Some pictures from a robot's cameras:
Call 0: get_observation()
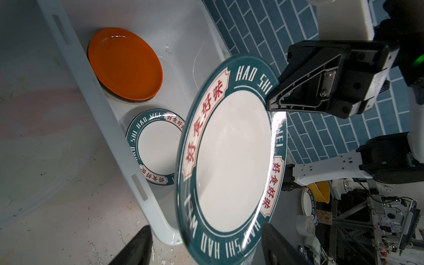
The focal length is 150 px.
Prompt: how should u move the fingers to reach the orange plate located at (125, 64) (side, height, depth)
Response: Left: 18.3 cm, up: 9.0 cm, forward: 32.7 cm

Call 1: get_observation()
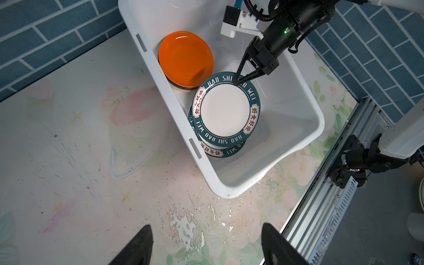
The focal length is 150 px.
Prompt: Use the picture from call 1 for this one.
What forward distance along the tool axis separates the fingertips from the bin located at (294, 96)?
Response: Approximately 32.7 cm

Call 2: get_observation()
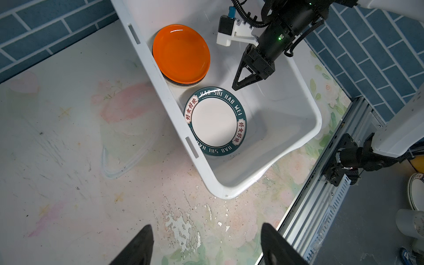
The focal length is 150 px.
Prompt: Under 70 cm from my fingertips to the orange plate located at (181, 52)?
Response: Yes

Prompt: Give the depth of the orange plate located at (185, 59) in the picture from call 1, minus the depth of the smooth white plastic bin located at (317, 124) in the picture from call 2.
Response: 7.8 cm

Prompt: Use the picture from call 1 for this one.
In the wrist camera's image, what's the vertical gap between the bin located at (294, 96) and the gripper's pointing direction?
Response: Up: 2.1 cm

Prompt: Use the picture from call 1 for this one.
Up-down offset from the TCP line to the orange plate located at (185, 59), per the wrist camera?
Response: Up: 10.1 cm

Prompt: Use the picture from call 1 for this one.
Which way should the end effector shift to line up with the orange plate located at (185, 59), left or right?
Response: Left

